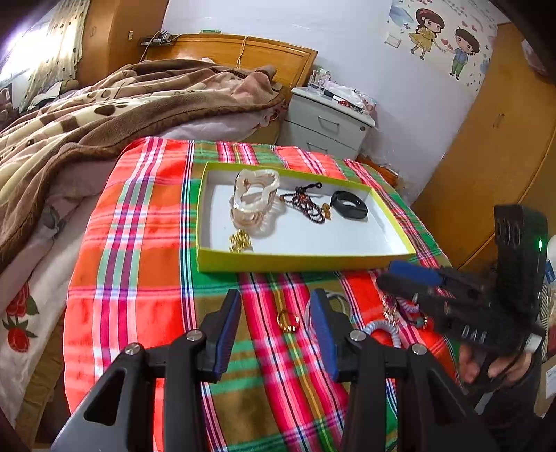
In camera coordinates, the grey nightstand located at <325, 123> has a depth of 84.8 centimeters.
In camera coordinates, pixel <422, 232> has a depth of 36.8 centimeters.
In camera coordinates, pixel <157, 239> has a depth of 19.7 centimeters.
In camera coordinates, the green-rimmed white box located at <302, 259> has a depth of 19.8 centimeters.
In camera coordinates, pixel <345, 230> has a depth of 28.9 centimeters.
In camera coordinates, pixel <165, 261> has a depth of 18.4 centimeters.
